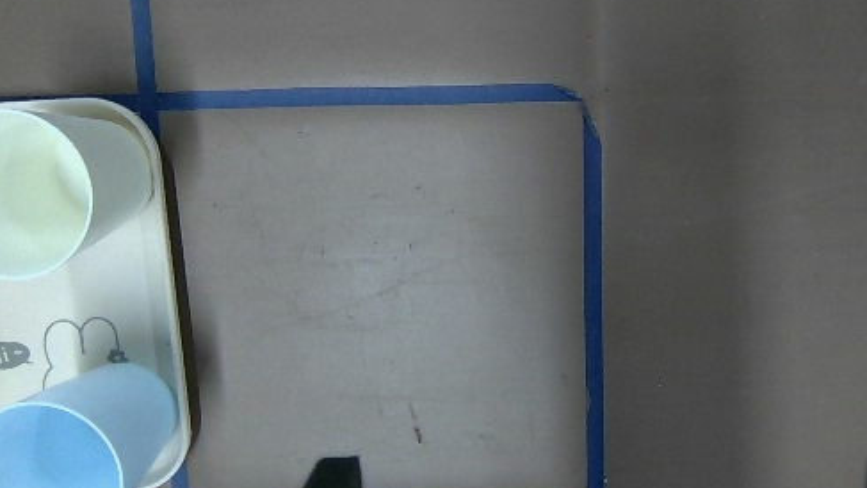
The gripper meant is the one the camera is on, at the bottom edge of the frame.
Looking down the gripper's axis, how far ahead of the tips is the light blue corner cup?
approx. 0.274 meters
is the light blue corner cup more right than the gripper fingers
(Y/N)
N
